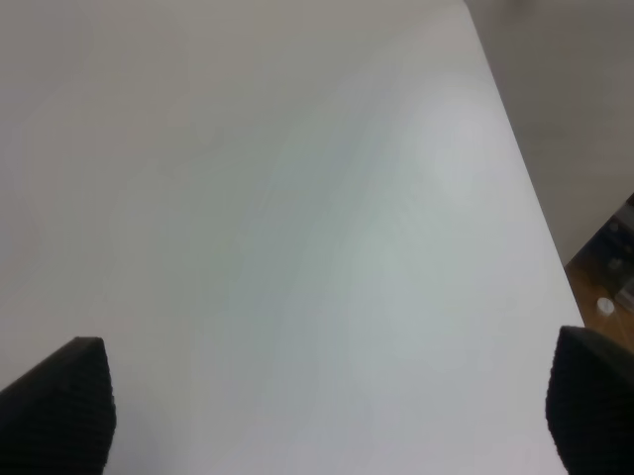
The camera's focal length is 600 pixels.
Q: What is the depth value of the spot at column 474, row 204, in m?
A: Close to 0.430 m.
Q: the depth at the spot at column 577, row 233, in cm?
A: About 102.5 cm from the camera.
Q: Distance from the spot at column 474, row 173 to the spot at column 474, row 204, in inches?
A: 1.2 in
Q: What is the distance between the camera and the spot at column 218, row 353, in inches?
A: Somewhere near 13.1 in.
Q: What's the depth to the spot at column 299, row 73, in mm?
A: The spot at column 299, row 73 sits about 490 mm away.
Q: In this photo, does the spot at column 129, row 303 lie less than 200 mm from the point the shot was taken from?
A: no
